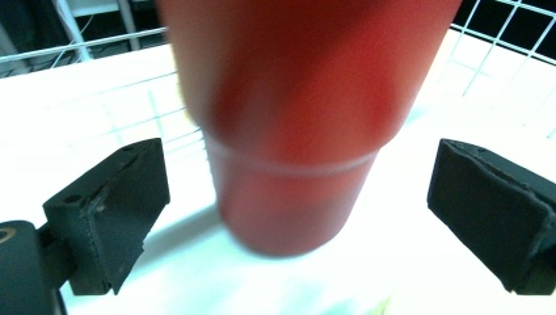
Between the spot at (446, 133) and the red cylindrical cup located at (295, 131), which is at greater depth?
the spot at (446, 133)

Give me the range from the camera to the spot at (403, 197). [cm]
17.1 centimeters

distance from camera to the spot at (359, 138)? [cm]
7.9 centimeters

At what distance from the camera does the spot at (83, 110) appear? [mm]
234 millimeters

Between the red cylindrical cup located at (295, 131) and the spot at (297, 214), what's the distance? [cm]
4.3 centimeters

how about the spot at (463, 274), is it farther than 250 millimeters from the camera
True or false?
false

